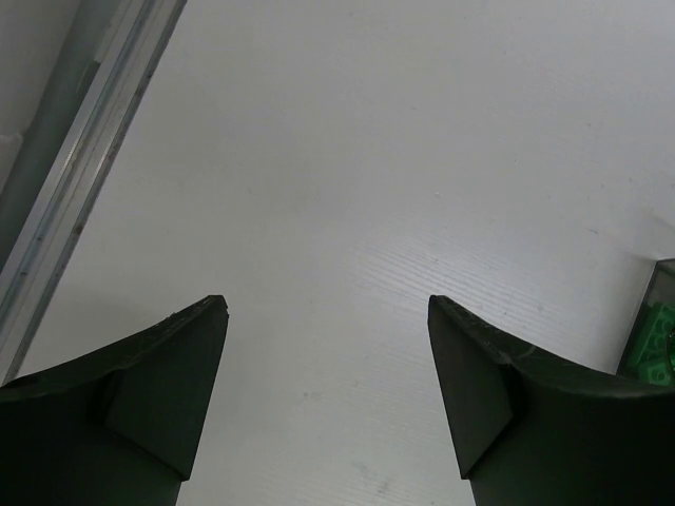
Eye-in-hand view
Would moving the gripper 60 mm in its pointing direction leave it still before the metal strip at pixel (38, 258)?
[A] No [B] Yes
B
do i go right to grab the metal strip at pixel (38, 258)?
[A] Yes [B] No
B
